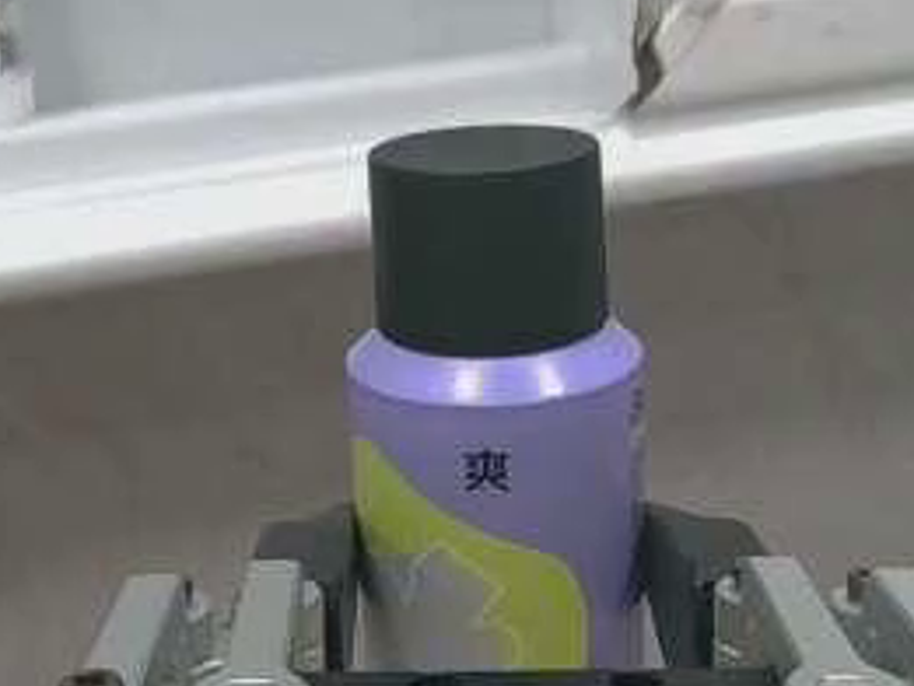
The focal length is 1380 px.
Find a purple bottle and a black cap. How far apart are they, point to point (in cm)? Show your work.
Purple bottle: at (492, 383), depth ≈ 19.3 cm
Black cap: at (485, 215), depth ≈ 19.3 cm
Offset across the image ≈ 2.3 cm
Depth offset = 19.3 − 19.3 = 0.0 cm
Distance = √(offset across the image² + depth offset²) = √(2.3² + 0.0²) = 2.3 cm
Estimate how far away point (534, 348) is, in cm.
19.6
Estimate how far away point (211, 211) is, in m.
0.381
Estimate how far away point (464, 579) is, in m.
0.197
